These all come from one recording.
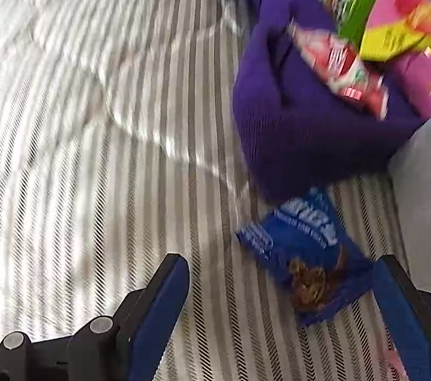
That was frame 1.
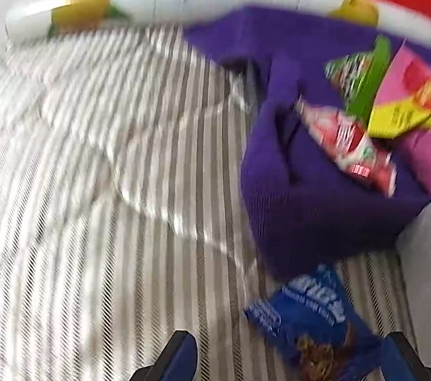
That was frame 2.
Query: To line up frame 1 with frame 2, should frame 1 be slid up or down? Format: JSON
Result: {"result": "down"}
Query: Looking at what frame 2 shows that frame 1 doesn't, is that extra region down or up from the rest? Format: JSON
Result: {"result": "up"}
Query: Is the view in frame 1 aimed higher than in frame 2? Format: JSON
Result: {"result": "no"}
